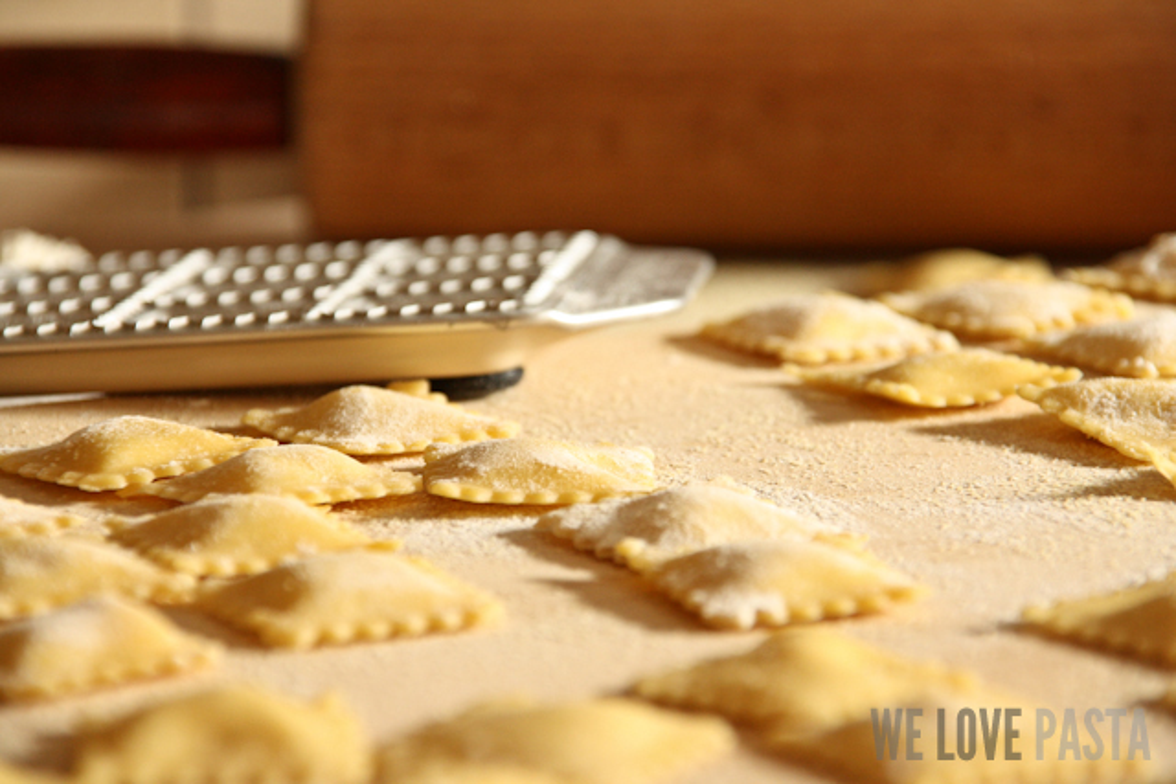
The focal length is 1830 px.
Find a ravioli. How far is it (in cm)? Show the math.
Pixel: (803, 682)
Endpoints: (634, 689), (972, 678)
Size in pixels = √((972 - 634)² + (689 - 678)²) = 338 px
Real size ≈ 4.8 cm
Depth = focal length × real size / size in pixels = 1830 × 4.8 / 338 = 26.0 cm
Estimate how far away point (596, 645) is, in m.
0.280
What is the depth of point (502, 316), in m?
0.383
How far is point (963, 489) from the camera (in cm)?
34.0
